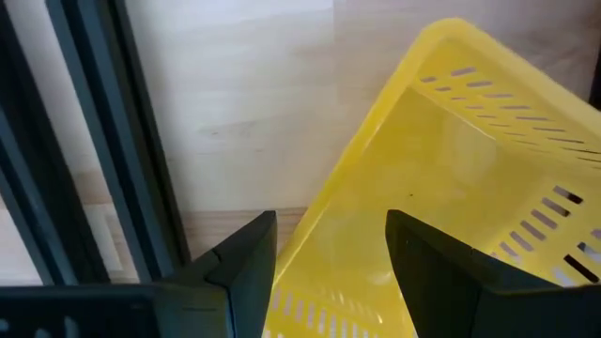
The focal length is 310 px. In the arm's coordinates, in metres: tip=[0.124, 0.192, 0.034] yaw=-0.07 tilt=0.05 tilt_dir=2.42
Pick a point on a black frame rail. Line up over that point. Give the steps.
Black frame rail: at (90, 22)
Spot straight below the gripper: (327, 180)
Offset right in the image ≈ -0.093 m
Offset up in the image ≈ 0.073 m
Image right, in the arm's axes = (cos(yaw), sin(yaw)) = (cos(-0.07), sin(-0.07)) = (0.998, -0.070)
Image up, in the arm's axes = (-sin(yaw), cos(yaw)) = (0.070, 0.998)
Move = offset right · image right + offset up · image up = -0.093 · (0.998, -0.070) + 0.073 · (0.070, 0.998) = (-0.088, 0.079) m
Target = tip + move = (0.124, 0.192) + (-0.088, 0.079) = (0.036, 0.271) m
Length of the move = √((-0.088)² + 0.079²) = 0.118 m
Lined up already (within 0.02 m)? 0.118 ≥ 0.02, so no
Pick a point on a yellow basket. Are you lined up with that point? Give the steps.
Yellow basket: at (472, 154)
Spot straight below the gripper: (327, 180)
Offset right in the image ≈ 0.069 m
Offset up in the image ≈ 0.016 m
Image right, in the arm's axes = (cos(yaw), sin(yaw)) = (cos(-0.07), sin(-0.07)) = (0.998, -0.070)
Image up, in the arm's axes = (-sin(yaw), cos(yaw)) = (0.070, 0.998)
Move = offset right · image right + offset up · image up = 0.069 · (0.998, -0.070) + 0.016 · (0.070, 0.998) = (0.070, 0.011) m
Target = tip + move = (0.124, 0.192) + (0.070, 0.011) = (0.194, 0.203) m
Length of the move = √(0.070² + 0.011²) = 0.071 m
Lined up (within 0.02 m)? 0.071 ≥ 0.02, so no
